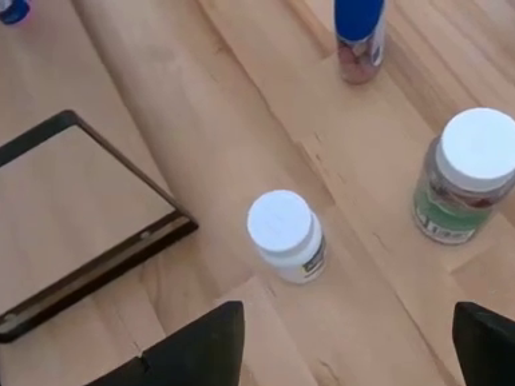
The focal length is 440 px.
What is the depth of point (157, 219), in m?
0.354
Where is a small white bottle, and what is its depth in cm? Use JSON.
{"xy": [284, 226], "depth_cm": 28.7}
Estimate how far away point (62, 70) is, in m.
0.415
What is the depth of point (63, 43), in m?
0.425
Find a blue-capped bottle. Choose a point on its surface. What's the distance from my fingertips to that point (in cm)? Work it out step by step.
Where the fingertips would meet: pixel (354, 319), depth ≈ 10.9 cm
Blue-capped bottle: pixel (352, 22), depth ≈ 34.8 cm
Ahead = object depth − fingertip depth = 34.8 − 10.9 = 23.9 cm
Right of the fingertips ≈ 2.2 cm
Down from the fingertips ≈ -19.8 cm
Straight-line distance = √(ahead² + right² + down²) = √(23.9² + 2.2² + (-19.8)²) = 31.1 cm
